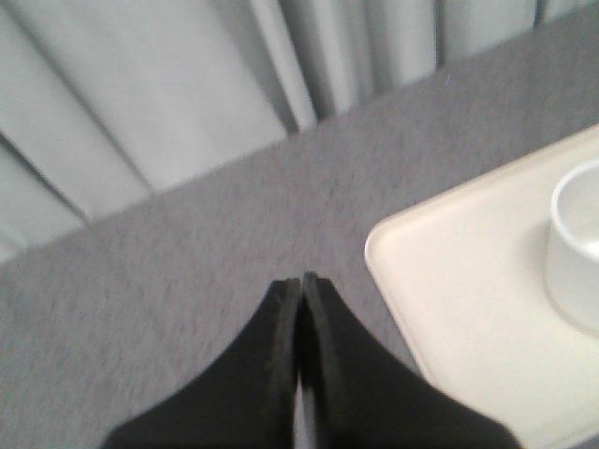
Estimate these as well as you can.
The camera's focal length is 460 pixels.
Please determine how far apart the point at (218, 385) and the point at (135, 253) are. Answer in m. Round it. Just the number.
0.51

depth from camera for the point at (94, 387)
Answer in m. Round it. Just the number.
0.43

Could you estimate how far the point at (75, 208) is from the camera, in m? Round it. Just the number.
0.59

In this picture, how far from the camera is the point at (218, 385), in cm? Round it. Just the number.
7

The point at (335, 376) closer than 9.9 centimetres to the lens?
Yep.

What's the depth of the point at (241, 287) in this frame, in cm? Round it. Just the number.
46

